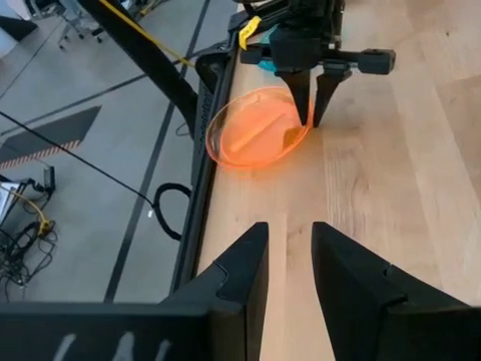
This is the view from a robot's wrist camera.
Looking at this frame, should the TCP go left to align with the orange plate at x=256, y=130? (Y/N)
Y
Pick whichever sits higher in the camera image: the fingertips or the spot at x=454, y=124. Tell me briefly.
The spot at x=454, y=124 is higher in the camera image.
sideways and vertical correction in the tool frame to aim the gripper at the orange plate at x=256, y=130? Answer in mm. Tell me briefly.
The gripper should go 24mm left and 36mm down.
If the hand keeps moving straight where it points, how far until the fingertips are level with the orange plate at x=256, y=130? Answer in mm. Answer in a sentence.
Measured along the approach axis, the fingertips are short of the orange plate at x=256, y=130 by 387mm.
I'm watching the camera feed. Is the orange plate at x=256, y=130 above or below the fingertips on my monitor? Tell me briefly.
The orange plate at x=256, y=130 appears above the fingertips in the picture.
